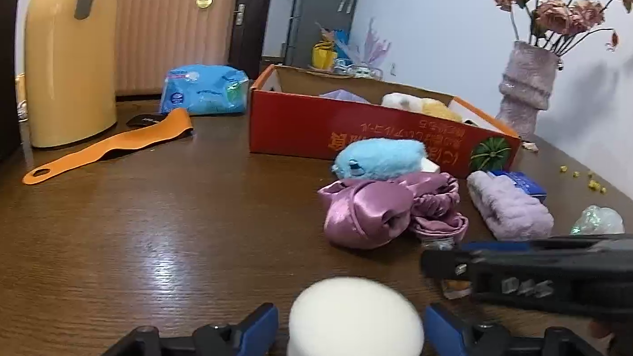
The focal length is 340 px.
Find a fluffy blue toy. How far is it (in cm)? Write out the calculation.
Location: (380, 159)
Edge pixels: (335, 159), (422, 159)
Apparent size = 422 − 335 = 87 px
True size ≈ 7.9 cm
Distance = focal length × true size / apparent size = 340 × 7.9 / 87 = 30.9 cm
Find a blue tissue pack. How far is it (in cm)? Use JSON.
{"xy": [198, 88], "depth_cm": 41.2}
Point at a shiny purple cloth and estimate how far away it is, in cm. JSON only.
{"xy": [367, 214], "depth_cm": 21.1}
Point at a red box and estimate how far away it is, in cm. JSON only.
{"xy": [291, 121], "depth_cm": 33.0}
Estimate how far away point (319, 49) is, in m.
2.516
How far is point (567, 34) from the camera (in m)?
0.541
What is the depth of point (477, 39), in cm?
116.0
